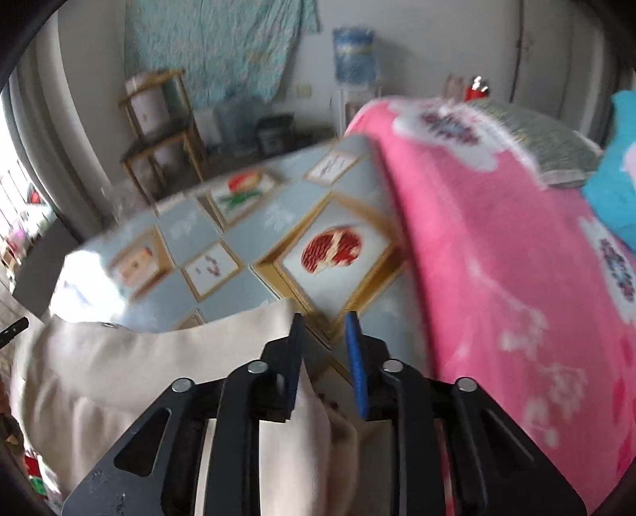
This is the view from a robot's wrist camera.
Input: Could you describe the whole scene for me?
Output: A gripper with two dark jaws reaches into a room toward a patterned surface decorated with pictures in gold frames. A cream cloth lies in front, and bright pink flowered bedding with pillows fills the right side. Behind them are a pale wall, a chair, a hanging teal fabric and a blue water bottle on a dispenser.
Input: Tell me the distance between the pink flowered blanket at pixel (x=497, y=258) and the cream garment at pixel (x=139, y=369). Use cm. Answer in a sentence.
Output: They're about 35 cm apart.
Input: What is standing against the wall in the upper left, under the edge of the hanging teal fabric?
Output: It is a wooden chair with a dark seat.
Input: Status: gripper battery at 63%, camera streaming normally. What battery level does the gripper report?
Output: The gripper battery is at 63%.
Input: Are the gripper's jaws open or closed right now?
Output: Open
